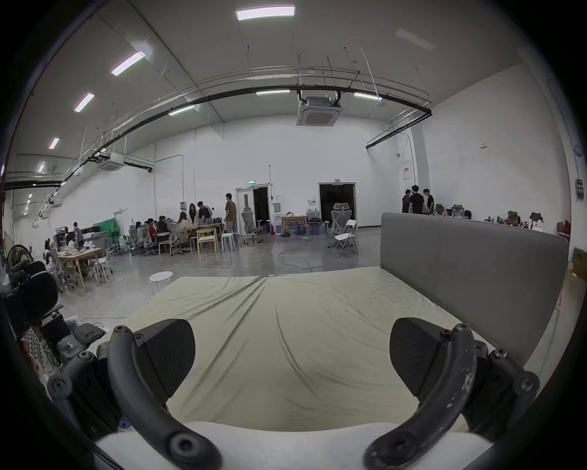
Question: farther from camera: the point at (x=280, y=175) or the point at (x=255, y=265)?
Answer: The point at (x=280, y=175).

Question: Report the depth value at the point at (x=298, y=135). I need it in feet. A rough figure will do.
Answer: 22 feet.

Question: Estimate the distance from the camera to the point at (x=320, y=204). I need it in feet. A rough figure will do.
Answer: 24 feet.

